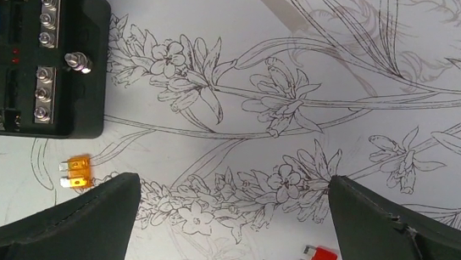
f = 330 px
Q1. How far is it, along the gripper's heading, from the fingertips to the fuse box at (84, 13)?
A1. 76 mm

Q2. To center the gripper on the fuse box at (84, 13), go left or right?
A2. left

